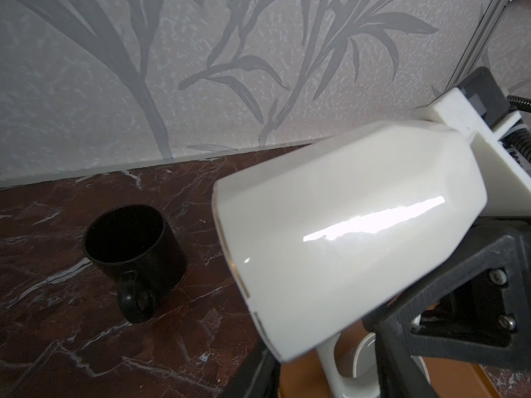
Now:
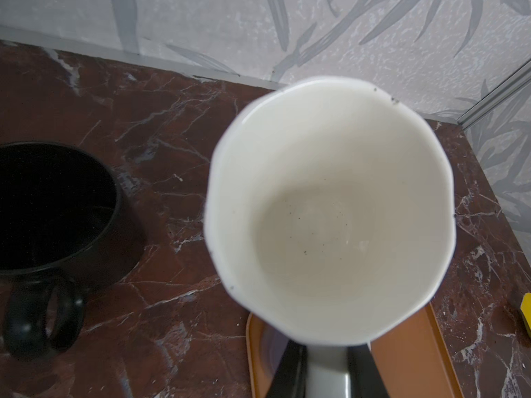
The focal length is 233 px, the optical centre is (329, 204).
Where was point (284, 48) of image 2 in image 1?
[261, 122]
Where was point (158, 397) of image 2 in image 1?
[204, 355]
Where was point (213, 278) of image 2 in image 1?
[231, 277]
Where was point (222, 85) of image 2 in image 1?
[225, 158]
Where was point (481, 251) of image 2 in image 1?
hidden
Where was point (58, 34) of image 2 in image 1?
[128, 161]
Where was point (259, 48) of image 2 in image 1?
[245, 127]
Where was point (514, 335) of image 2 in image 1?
hidden
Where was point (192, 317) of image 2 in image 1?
[220, 303]
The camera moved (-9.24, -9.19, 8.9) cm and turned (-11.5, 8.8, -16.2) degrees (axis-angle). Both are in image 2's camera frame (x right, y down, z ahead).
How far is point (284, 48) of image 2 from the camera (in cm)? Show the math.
Match in image 1: (261, 122)
Lens distortion: small, but non-square pixels can throw off triangulation
Estimated depth: about 38.7 cm
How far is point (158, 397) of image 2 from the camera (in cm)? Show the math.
Match in image 1: (204, 355)
Lens distortion: small, but non-square pixels can throw off triangulation
Estimated depth: about 20.0 cm
